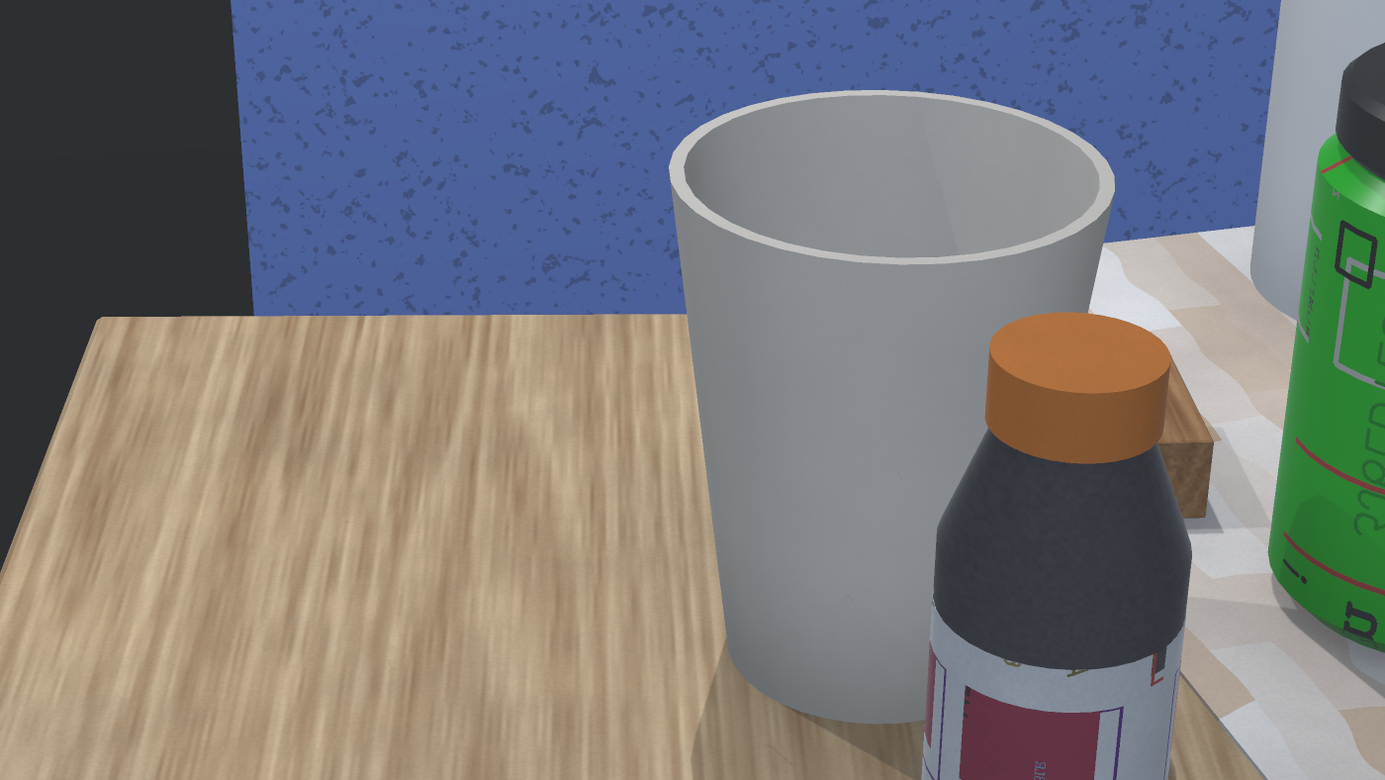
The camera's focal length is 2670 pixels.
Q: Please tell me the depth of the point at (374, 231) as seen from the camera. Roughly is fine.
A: 111cm
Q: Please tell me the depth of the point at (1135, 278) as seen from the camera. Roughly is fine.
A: 75cm
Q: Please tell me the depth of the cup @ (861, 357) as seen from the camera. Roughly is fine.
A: 51cm
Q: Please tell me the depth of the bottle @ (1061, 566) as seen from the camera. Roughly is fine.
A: 44cm
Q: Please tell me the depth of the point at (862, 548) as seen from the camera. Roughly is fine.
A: 53cm
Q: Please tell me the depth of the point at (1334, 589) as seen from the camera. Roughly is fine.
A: 58cm
